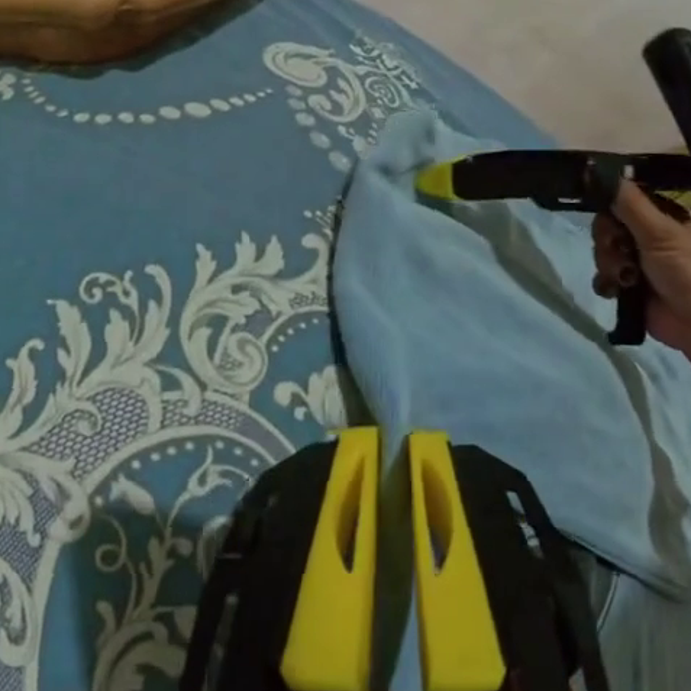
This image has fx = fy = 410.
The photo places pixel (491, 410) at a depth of 249 mm.
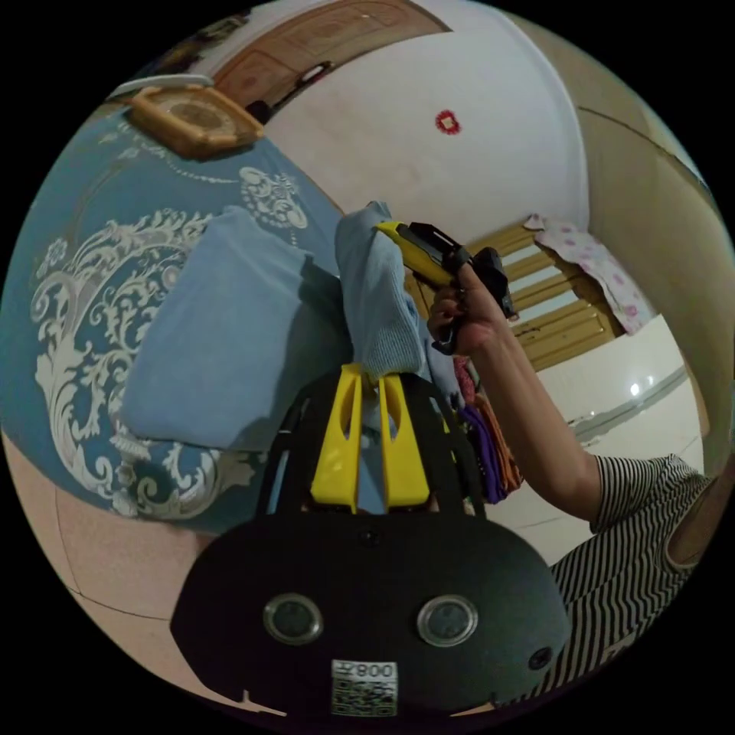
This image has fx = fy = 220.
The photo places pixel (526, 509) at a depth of 1160 mm.
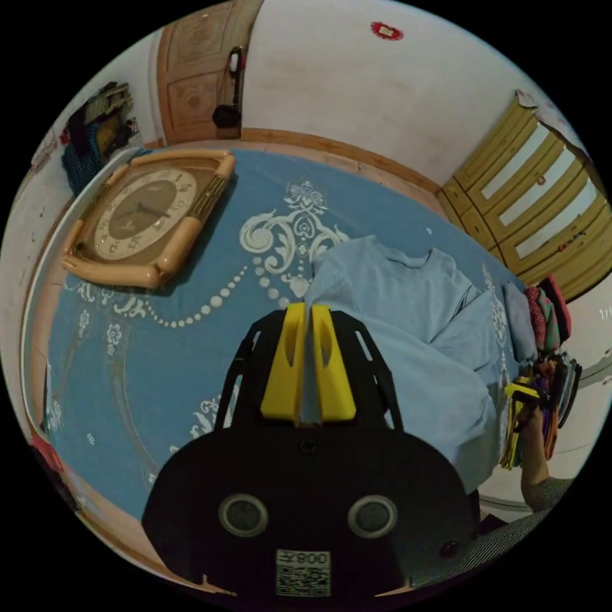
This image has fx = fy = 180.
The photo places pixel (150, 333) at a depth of 219 mm.
